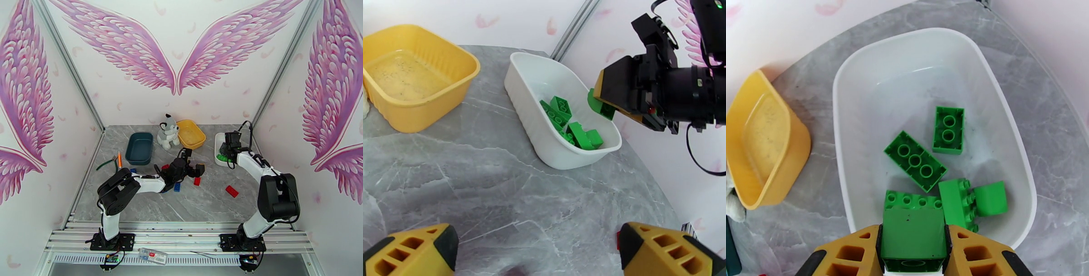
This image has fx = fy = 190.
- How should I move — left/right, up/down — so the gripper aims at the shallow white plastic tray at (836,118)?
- left 7.6 cm, then up 2.2 cm
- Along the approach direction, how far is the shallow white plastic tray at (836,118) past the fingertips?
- 10.9 cm
